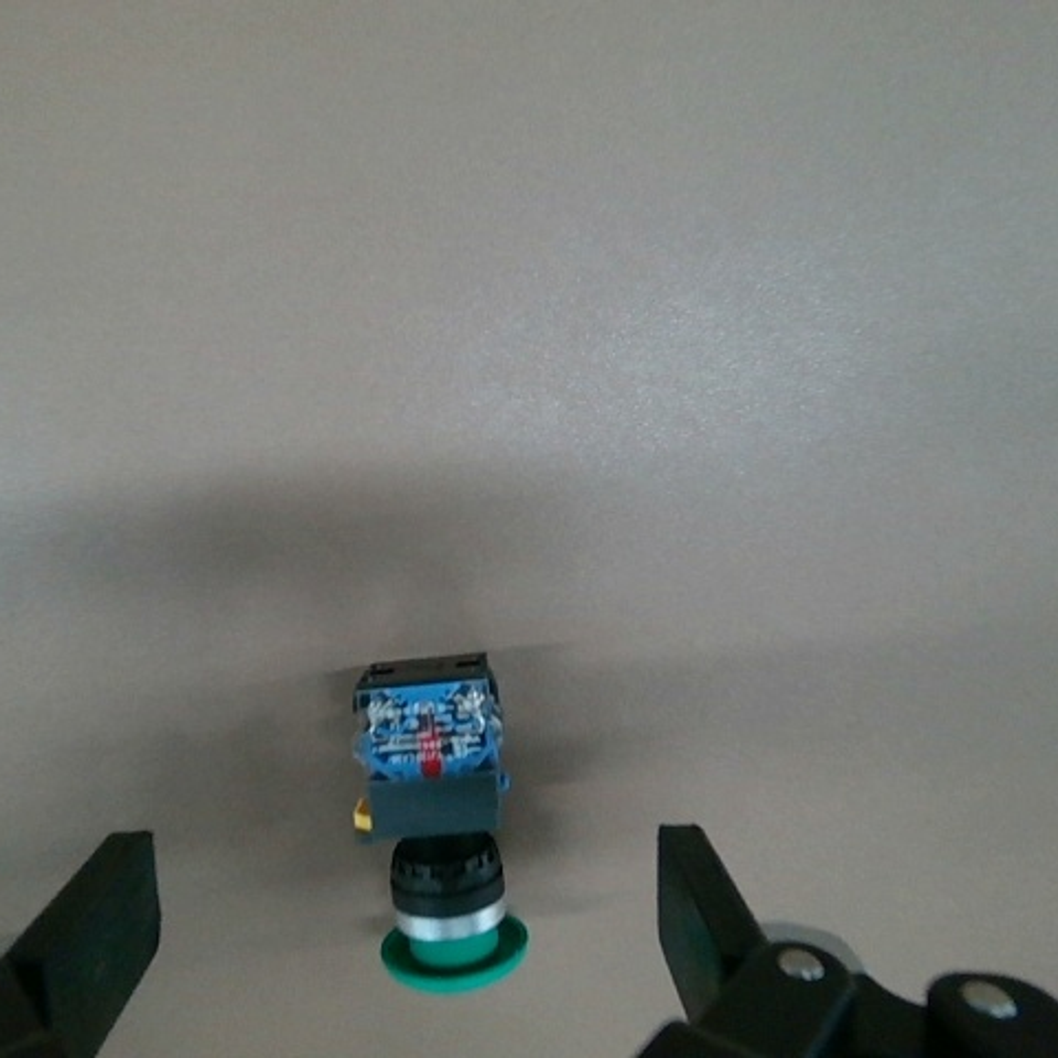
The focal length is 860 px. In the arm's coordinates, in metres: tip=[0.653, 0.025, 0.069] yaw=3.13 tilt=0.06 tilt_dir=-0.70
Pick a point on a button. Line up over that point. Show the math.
Button: pixel (437, 827)
Going straight down, the gripper lands at: (424, 770)
Error right in the picture ≈ 0.003 m
Error up in the picture ≈ -0.014 m
Picture right, in the arm's axes = (cos(yaw), sin(yaw)) = (cos(3.13), sin(3.13)) = (-1.000, 0.012)
Picture up, in the arm's axes = (-sin(yaw), cos(yaw)) = (-0.012, -1.000)
Move = error right × picture right + error up × picture up = 0.003 × (-1.000, 0.012) + (-0.014) × (-0.012, -1.000) = (-0.003, 0.014) m
Target = tip + move = (0.653, 0.025) + (-0.003, 0.014) = (0.650, 0.039) m
Length of the move = √((-0.003)² + 0.014²) = 0.014 m
Lined up to begin with (within 0.02 m)? 0.014 < 0.02, so yes
